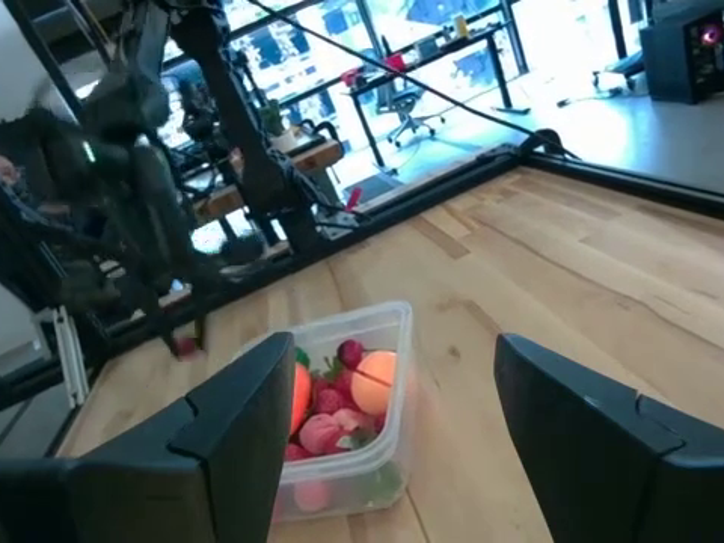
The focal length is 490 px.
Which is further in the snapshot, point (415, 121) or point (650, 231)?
point (415, 121)

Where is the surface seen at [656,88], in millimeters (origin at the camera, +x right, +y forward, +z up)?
(2207, 3633, 1373)

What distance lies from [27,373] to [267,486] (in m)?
0.868

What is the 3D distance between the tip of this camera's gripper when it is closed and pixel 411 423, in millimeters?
275

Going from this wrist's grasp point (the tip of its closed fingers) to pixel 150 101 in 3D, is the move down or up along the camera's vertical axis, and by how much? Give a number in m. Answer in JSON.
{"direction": "up", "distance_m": 0.178}

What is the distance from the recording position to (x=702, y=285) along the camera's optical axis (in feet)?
1.307

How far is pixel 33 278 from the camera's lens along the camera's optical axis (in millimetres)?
698

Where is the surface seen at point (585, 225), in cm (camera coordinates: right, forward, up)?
(25.4, 55.4, 5.2)

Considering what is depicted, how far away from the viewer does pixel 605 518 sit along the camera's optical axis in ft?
0.225

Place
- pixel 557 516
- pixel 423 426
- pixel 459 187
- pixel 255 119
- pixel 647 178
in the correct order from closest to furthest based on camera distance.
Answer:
pixel 557 516 < pixel 423 426 < pixel 647 178 < pixel 255 119 < pixel 459 187

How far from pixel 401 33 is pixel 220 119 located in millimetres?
3691

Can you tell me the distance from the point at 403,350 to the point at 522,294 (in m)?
0.175

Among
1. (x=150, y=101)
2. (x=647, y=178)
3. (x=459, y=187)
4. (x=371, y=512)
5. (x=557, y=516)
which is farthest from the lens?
(x=459, y=187)

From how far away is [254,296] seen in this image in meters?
0.759

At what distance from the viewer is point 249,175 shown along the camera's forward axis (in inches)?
27.18

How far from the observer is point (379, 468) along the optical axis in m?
0.295

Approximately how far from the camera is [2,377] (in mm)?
775

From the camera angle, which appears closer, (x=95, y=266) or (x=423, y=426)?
(x=423, y=426)

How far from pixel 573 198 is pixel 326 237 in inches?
14.33

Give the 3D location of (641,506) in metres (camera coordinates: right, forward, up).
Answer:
(0.035, 0.061, -0.030)

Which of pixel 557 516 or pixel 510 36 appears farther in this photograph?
pixel 510 36

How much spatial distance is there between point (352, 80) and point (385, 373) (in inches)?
156.13

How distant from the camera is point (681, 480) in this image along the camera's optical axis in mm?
55

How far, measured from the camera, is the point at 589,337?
0.400 meters

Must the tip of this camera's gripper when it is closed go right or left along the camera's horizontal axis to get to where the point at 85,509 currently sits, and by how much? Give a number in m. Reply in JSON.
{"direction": "left", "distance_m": 0.031}

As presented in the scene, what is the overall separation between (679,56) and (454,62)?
1.624 meters

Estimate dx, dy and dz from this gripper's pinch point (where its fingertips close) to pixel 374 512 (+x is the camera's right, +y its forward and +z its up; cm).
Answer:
(-0.2, 22.4, -14.6)
